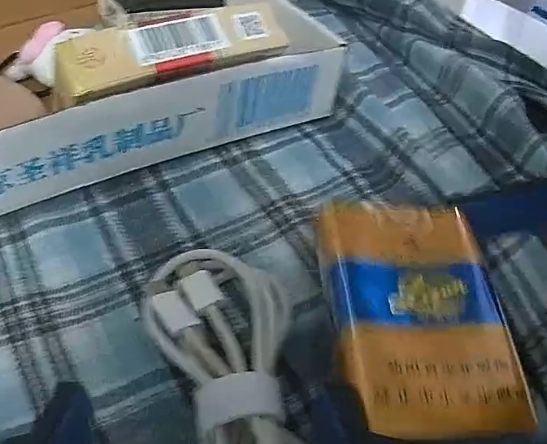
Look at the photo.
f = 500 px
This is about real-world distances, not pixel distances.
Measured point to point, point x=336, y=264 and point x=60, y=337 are 8.9 cm apart.
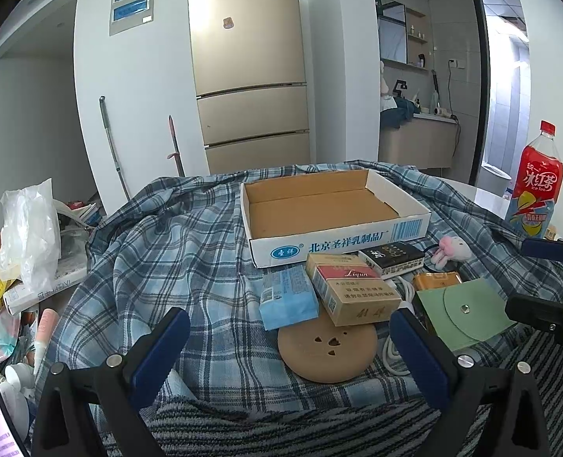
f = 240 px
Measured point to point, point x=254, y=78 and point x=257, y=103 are 12.6 cm apart.
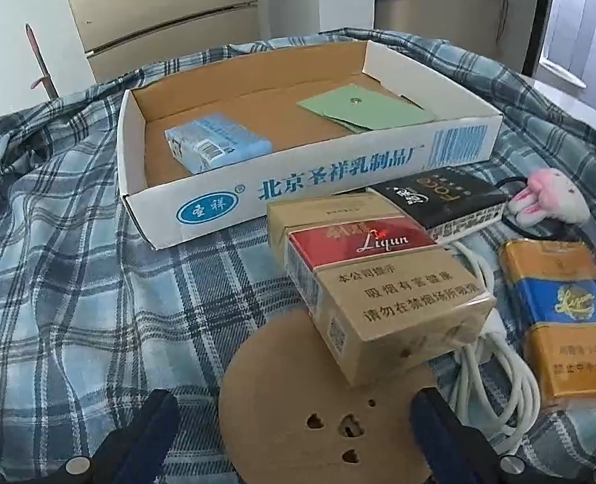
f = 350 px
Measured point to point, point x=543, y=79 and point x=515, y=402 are 240.8 cm apart.
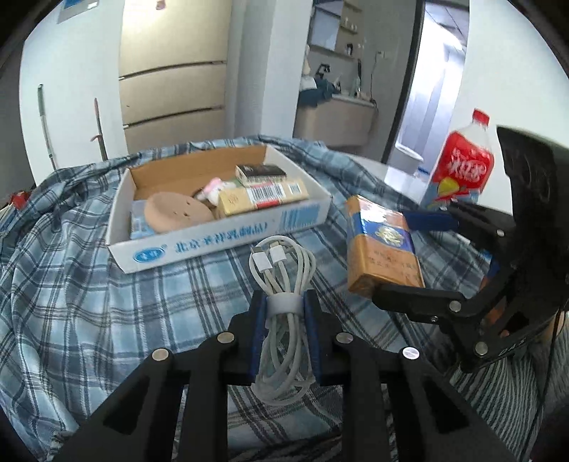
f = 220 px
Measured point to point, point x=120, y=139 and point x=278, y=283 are 160.1 cm apart.
